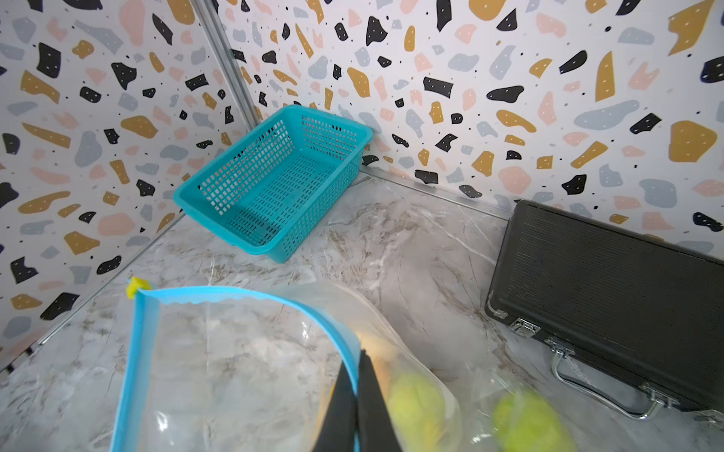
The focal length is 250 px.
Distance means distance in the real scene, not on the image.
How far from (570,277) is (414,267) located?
0.22 m

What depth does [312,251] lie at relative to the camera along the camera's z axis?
0.50 metres

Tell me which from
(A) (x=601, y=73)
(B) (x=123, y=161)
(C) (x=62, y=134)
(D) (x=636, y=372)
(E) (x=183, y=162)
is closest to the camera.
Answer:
(D) (x=636, y=372)

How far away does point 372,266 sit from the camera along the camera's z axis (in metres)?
0.47

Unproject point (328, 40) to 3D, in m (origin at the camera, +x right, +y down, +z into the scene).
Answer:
(-0.054, -0.328, 0.485)

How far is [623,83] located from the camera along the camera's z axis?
329 millimetres

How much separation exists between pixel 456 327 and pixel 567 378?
148 millimetres

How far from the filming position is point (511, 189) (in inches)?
19.98

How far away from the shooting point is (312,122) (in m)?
0.62

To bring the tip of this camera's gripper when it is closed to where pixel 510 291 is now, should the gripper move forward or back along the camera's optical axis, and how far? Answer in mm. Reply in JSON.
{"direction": "forward", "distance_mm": 264}

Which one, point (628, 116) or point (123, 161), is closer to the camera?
point (628, 116)

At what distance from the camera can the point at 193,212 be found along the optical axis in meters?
0.45

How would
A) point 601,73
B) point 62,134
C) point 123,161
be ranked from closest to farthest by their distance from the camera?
point 601,73
point 62,134
point 123,161

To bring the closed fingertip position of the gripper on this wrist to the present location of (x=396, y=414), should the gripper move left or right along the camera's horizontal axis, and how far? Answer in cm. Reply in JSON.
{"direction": "right", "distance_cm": 4.3}

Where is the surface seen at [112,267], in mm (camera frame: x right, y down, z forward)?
(-552, 90, 571)

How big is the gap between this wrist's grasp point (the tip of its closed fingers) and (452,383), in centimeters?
33.3

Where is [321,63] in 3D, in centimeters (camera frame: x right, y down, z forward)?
(-7.3, -31.0, 52.4)

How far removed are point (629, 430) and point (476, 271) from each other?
0.24 m

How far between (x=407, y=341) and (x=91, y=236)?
2.161ft

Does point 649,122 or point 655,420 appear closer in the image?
point 655,420

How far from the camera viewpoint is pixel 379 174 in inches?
24.85

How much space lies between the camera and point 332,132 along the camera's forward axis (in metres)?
0.61

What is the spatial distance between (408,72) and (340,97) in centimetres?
16.7

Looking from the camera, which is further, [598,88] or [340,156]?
[340,156]

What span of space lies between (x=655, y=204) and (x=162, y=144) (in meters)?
0.95

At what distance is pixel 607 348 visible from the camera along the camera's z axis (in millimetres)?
310

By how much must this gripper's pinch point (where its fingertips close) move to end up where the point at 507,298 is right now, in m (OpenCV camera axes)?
(0.210, 0.046, 0.259)
